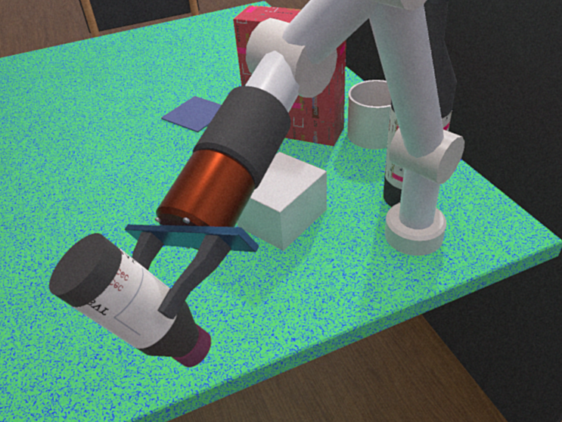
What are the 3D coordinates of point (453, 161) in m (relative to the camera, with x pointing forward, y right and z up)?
(0.584, 0.197, 0.057)

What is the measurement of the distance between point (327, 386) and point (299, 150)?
0.853 meters

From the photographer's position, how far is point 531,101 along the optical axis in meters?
0.935

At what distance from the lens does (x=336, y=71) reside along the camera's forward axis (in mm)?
775

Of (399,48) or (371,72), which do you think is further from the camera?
(371,72)

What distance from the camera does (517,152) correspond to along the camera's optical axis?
1007mm

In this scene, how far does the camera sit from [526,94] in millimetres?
940

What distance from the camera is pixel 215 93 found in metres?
1.022

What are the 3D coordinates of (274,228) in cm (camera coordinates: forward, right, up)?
(66.5, -0.9, -2.2)

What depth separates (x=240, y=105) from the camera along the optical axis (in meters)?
0.409

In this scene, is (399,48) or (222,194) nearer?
(222,194)

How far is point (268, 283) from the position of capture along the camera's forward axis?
64.2 centimetres

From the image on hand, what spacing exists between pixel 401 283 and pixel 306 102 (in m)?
0.342

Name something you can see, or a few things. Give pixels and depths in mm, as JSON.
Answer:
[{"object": "bottle", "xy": [126, 301], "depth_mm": 321}, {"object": "tile", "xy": [193, 113], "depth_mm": 961}, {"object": "mug", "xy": [369, 118], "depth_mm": 807}, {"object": "box", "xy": [285, 201], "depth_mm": 650}]

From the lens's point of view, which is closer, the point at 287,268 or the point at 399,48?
the point at 399,48

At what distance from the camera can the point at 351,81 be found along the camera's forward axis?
1.023 metres

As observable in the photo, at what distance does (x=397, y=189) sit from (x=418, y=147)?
6.23 inches

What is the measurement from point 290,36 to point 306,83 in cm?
4.3
